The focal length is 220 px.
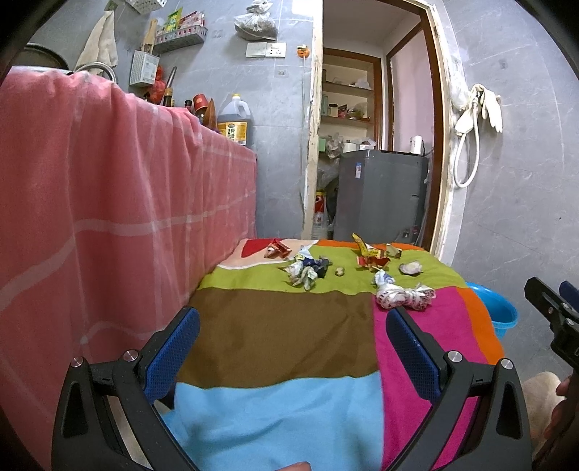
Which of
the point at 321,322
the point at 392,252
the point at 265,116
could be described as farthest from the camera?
the point at 265,116

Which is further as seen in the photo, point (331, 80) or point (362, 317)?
point (331, 80)

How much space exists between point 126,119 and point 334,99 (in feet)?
7.637

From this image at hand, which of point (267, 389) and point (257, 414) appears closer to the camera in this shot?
point (257, 414)

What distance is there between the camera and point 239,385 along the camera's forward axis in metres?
0.170

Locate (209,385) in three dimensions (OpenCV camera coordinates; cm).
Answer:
(-7.6, 13.1, 16.6)

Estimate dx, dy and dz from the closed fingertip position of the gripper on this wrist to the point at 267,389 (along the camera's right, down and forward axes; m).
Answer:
(-0.021, 0.095, 0.037)

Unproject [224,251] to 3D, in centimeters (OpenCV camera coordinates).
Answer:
(-14.0, 1.5, 45.5)

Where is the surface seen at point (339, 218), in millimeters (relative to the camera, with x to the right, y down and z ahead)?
(373, -199, 1669)

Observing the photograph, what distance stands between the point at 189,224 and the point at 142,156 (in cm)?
12.5

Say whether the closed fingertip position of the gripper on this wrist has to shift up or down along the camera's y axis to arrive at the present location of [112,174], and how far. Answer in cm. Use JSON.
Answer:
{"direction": "up", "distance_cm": 8.7}

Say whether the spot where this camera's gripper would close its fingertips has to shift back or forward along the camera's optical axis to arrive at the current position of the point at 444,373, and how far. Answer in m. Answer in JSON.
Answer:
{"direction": "back", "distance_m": 0.075}

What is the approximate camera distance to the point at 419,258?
0.449 meters

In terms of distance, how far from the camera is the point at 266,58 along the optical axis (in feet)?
2.264

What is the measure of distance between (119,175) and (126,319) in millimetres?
120

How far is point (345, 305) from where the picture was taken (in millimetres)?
283

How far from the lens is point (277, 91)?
0.747m

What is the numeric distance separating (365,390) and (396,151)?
4.521 ft

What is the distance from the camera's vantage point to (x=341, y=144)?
1.901 meters

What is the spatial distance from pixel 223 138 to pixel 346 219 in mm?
1285

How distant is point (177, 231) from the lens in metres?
0.232

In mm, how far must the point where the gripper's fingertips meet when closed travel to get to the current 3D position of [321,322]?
141

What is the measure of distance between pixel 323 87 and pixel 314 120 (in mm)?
1494

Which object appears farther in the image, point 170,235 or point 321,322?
point 321,322

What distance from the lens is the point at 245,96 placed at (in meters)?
0.748

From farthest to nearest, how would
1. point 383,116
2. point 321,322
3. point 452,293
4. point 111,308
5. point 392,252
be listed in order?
point 383,116, point 392,252, point 452,293, point 321,322, point 111,308

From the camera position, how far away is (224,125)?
2.332 ft
